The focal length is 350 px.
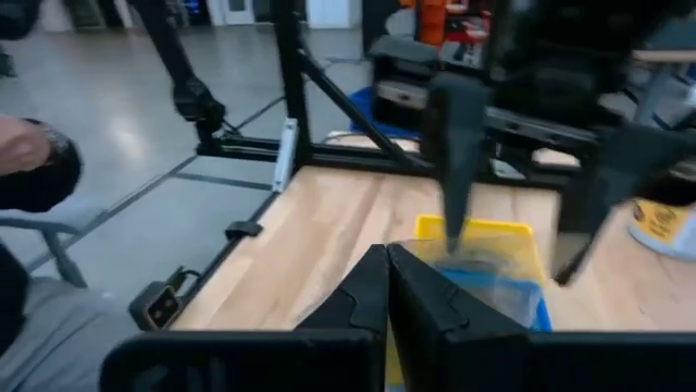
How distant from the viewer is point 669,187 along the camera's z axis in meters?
0.18

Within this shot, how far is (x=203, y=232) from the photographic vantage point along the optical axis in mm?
1931

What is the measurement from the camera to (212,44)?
5.27 m

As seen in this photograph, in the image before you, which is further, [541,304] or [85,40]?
[85,40]

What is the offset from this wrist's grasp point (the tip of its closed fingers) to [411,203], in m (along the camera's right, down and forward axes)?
(0.100, -0.009, 0.518)

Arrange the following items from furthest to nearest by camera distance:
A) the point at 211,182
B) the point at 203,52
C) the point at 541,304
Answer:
the point at 203,52
the point at 211,182
the point at 541,304

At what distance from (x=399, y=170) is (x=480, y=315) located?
2.142 feet

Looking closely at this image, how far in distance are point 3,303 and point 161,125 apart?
10.084ft

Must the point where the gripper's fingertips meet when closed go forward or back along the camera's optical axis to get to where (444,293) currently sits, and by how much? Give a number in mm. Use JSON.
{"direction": "back", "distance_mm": 38}

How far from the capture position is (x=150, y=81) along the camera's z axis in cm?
456.6

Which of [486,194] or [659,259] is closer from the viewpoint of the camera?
[659,259]

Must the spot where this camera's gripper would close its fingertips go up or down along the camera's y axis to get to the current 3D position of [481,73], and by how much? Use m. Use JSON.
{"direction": "up", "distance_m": 0.080}

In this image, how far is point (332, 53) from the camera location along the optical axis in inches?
178.87

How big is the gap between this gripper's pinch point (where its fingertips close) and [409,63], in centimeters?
11.1

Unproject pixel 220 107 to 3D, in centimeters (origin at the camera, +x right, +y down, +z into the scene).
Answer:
(-29.4, -20.6, 79.5)

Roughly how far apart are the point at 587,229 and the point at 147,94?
191.24 inches

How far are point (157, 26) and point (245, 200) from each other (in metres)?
1.58

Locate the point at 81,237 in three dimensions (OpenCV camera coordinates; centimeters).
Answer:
(-149.7, 22.3, 193.8)

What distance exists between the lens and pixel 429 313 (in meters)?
0.06

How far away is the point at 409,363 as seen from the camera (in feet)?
0.26

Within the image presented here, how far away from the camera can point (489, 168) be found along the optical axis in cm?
66.4

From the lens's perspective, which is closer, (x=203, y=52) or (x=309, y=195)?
(x=309, y=195)

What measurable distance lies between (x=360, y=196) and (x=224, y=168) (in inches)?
83.91

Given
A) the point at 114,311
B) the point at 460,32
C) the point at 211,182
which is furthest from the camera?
the point at 211,182

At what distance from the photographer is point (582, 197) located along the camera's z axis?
0.517 ft

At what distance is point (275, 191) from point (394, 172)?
0.24 m

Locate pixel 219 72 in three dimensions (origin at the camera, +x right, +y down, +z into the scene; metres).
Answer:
(-1.663, -1.597, 4.456)
